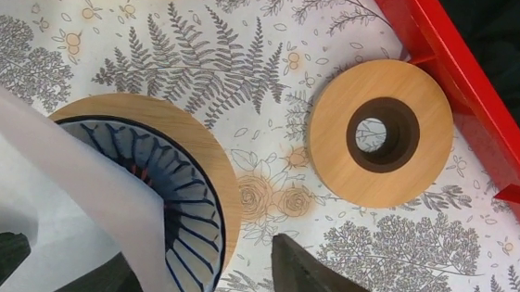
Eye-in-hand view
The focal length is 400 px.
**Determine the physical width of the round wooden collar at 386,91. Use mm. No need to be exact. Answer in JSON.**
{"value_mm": 120}

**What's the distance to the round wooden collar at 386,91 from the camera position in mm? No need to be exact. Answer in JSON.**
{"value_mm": 319}

